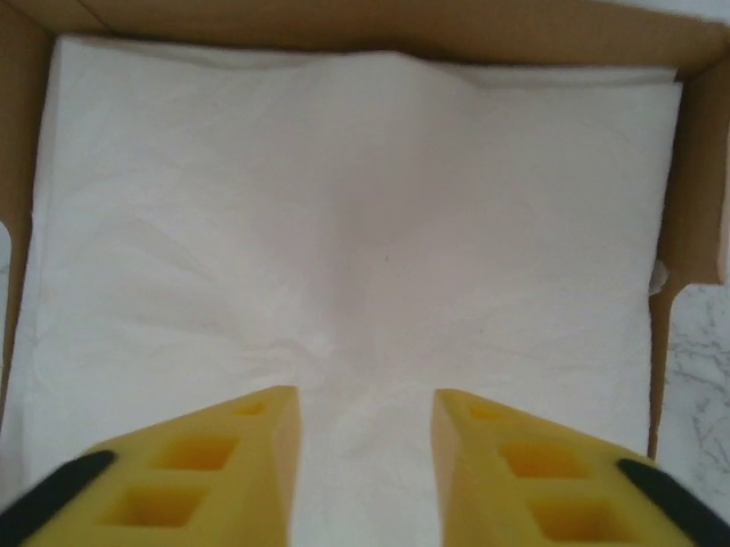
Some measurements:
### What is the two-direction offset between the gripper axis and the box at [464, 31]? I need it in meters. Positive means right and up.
+0.027, +0.070

